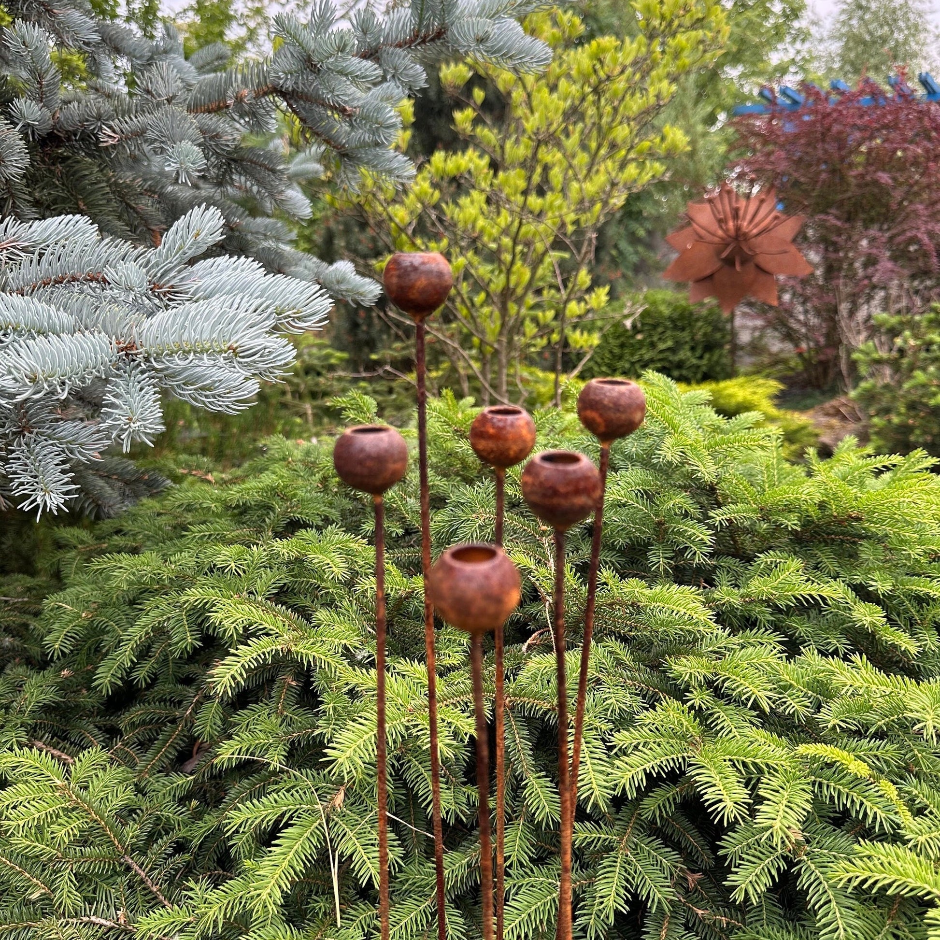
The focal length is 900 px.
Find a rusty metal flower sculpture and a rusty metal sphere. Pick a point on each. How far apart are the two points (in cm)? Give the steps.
Rusty metal flower sculpture: pixel (736, 247), depth ≈ 228.1 cm
Rusty metal sphere: pixel (475, 587), depth ≈ 55.8 cm
Offset across the image ≈ 92.9 cm
Depth offset = 228.1 − 55.8 = 172.3 cm
Straight-line distance = √(offset across the image² + depth offset²) = √(92.9² + 172.3²) = 195.7 cm
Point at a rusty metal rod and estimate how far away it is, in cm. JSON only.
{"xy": [588, 627], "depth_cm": 62.6}
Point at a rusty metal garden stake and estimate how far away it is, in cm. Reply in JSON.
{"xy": [605, 424], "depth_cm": 62.2}
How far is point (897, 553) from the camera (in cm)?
91.3
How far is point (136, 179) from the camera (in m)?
1.17
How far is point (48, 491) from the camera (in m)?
0.80
